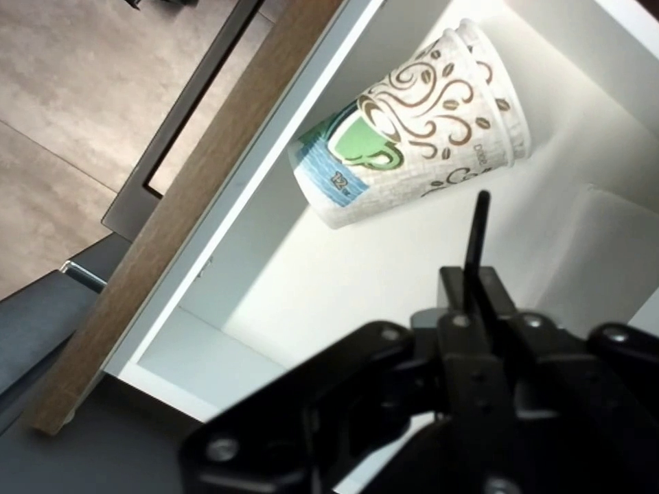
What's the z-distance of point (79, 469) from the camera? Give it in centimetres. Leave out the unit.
27.6
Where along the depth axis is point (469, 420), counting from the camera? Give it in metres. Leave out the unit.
0.083
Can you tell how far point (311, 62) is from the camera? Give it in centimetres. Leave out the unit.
23.8
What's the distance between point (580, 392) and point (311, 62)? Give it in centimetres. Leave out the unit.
19.5
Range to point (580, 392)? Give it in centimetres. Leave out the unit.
8.9
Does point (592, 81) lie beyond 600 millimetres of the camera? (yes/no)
No
